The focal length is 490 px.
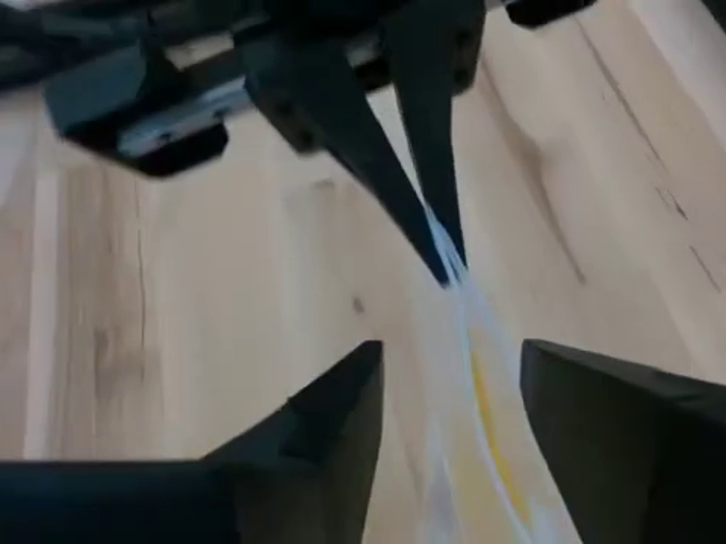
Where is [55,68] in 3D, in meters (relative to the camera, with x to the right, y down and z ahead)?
(-0.252, -0.167, 0.422)

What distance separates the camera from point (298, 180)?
35.4cm

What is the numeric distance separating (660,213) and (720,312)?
7.1cm

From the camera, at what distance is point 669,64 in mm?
343

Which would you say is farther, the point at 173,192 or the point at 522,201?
the point at 173,192

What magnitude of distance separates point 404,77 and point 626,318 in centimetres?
21.4

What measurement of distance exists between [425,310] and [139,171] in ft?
0.583

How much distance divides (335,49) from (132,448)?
0.855ft

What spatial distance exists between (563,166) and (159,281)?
0.932 ft

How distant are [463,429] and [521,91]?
0.246 meters

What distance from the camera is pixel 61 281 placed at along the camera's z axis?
0.352 meters

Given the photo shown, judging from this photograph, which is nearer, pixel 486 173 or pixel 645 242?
pixel 645 242

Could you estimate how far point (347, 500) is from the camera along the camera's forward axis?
7.0 centimetres

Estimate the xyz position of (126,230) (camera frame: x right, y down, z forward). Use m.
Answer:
(-0.167, -0.029, 0.361)

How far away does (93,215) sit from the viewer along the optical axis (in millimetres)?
371

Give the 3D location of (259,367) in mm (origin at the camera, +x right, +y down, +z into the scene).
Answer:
(-62, 59, 304)

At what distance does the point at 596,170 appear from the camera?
1.048 feet

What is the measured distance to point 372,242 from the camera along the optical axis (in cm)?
32.5

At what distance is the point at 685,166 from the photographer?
1.016 ft

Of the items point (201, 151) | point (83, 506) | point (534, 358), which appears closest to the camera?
point (83, 506)

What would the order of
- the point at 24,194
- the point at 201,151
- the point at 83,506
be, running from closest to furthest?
the point at 83,506, the point at 201,151, the point at 24,194

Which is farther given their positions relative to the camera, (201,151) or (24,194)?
(24,194)

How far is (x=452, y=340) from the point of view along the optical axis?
0.290 meters
